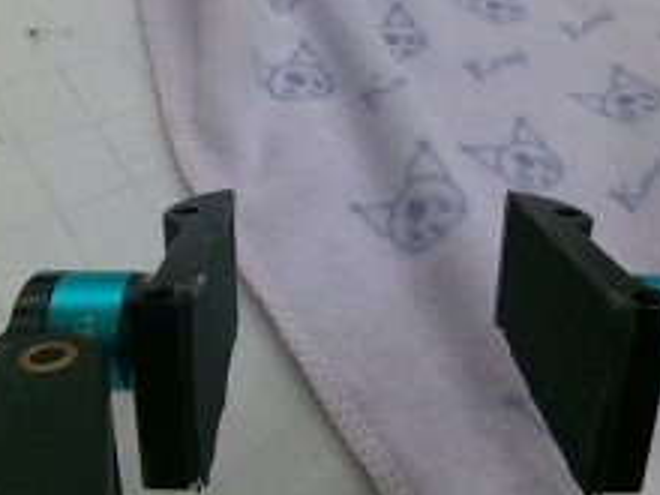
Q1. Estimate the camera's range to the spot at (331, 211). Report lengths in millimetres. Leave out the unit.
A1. 168

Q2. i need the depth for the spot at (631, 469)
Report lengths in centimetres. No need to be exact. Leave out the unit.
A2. 8

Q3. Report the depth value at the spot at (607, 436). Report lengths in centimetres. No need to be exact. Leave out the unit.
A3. 8

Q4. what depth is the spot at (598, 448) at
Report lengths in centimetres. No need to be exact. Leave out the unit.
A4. 8

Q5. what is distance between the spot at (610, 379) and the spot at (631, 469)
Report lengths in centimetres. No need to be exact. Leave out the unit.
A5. 1

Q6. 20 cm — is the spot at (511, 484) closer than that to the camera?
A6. Yep

